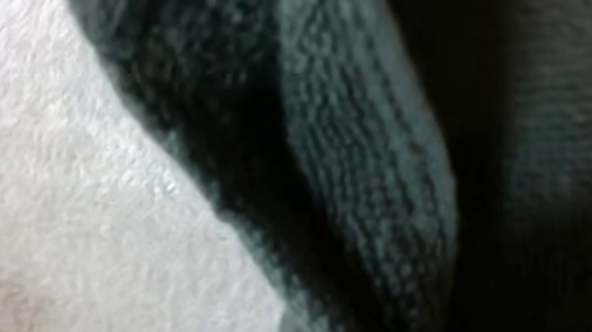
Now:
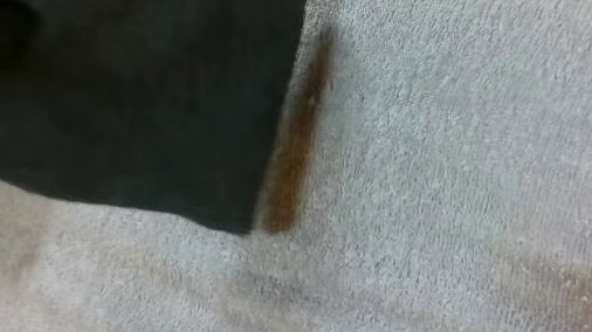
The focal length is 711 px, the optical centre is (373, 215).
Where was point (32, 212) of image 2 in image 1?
out of view
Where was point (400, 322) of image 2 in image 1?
out of view
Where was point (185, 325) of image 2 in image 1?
out of view
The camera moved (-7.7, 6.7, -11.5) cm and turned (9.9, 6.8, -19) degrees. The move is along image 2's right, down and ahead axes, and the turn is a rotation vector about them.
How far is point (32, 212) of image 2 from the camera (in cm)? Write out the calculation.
Match in image 1: out of view, so can't triangulate
Depth ≈ 43.8 cm
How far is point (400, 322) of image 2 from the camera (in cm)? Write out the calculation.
Match in image 1: out of view, so can't triangulate
Depth ≈ 31.8 cm
